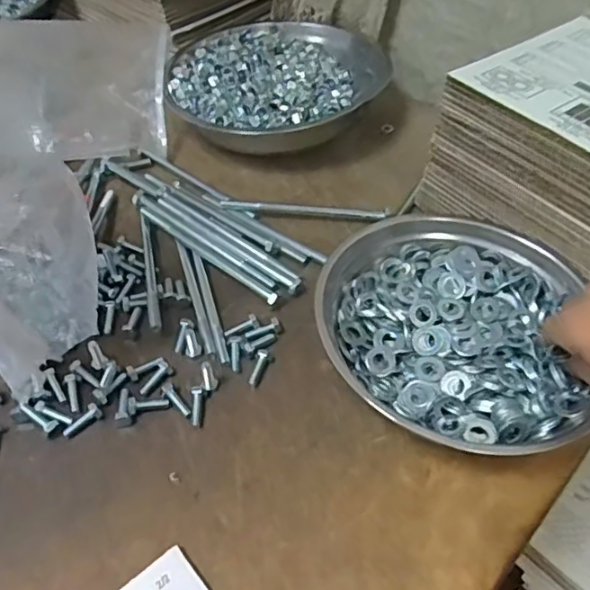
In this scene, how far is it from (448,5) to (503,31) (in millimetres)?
80

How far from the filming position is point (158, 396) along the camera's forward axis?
460mm

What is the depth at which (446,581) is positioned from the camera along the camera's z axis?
37.8 centimetres

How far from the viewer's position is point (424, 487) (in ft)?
1.378

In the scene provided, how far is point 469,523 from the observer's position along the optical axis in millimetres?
402

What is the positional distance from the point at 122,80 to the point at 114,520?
0.518m

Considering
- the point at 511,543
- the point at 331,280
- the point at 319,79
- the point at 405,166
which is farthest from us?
the point at 319,79

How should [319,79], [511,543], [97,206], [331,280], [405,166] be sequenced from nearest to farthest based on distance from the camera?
[511,543] → [331,280] → [97,206] → [405,166] → [319,79]

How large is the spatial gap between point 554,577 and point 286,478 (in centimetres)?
59.8

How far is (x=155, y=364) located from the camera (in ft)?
1.559

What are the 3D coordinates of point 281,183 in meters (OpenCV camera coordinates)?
(-0.014, -0.122, 0.646)

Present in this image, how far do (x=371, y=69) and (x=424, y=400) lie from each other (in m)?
0.442

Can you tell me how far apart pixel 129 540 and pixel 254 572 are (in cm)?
8.7

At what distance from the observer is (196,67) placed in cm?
70.9

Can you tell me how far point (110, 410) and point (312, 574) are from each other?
7.58 inches

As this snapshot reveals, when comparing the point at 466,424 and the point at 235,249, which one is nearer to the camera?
the point at 466,424

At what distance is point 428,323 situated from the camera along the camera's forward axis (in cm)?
48.3

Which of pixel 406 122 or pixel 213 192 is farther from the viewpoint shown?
pixel 406 122

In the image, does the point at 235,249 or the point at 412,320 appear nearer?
the point at 412,320

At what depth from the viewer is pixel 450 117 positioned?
1.713ft

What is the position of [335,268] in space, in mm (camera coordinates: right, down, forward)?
(32, -21, 472)

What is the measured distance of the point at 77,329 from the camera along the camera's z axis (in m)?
0.498

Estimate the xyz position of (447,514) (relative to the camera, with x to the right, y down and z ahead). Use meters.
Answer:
(0.105, 0.152, 0.408)
